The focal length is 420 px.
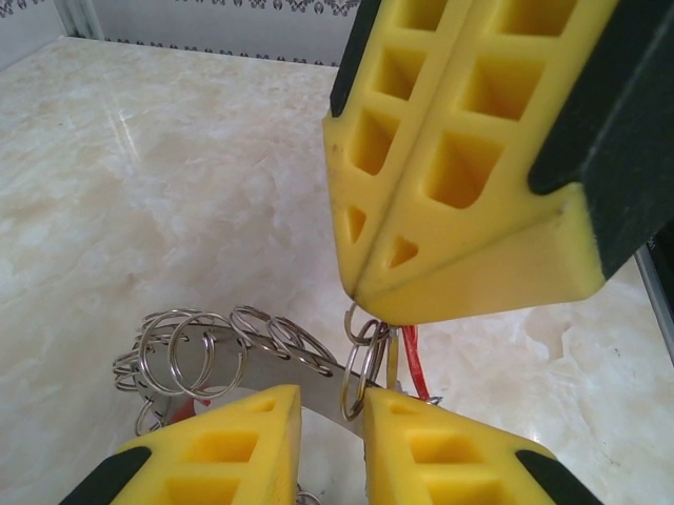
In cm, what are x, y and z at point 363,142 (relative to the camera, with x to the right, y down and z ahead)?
(0.6, -2.1, 7.8)

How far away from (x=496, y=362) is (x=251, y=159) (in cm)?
27.5

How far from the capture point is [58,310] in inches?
10.83

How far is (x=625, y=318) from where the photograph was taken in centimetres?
27.6

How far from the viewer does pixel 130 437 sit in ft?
0.724

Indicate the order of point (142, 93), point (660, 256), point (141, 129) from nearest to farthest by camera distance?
1. point (660, 256)
2. point (141, 129)
3. point (142, 93)

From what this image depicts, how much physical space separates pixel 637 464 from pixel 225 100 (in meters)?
0.476

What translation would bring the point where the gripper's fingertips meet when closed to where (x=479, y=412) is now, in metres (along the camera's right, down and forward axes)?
(0.083, 0.054, 0.138)

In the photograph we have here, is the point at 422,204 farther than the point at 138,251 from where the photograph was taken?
No

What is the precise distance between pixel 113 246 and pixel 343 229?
0.959 feet

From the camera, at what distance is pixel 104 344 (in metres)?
0.259

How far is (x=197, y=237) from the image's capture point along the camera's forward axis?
1.061 feet

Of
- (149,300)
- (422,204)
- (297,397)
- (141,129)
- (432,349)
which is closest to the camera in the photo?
(422,204)

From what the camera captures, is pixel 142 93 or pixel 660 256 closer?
pixel 660 256

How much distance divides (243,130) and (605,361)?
14.49 inches

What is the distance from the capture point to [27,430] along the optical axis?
0.222 metres

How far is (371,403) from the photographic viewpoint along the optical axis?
83 mm

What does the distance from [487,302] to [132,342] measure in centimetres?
24.7

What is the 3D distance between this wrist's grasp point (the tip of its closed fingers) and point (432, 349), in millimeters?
178

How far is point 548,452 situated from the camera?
0.064 m

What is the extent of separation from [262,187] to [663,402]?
31.8cm

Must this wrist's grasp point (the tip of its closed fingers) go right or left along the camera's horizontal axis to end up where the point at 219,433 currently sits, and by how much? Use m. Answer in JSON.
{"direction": "left", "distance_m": 0.020}

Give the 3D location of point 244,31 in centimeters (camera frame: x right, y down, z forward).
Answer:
(-12.6, -33.3, 60.8)

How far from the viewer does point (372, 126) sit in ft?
0.252

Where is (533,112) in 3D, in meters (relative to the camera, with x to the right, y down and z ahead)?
(0.026, -0.018, 0.052)

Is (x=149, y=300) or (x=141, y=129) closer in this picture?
(x=149, y=300)

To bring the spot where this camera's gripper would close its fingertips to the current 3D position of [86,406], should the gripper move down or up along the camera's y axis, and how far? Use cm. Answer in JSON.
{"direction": "down", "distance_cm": 5.1}
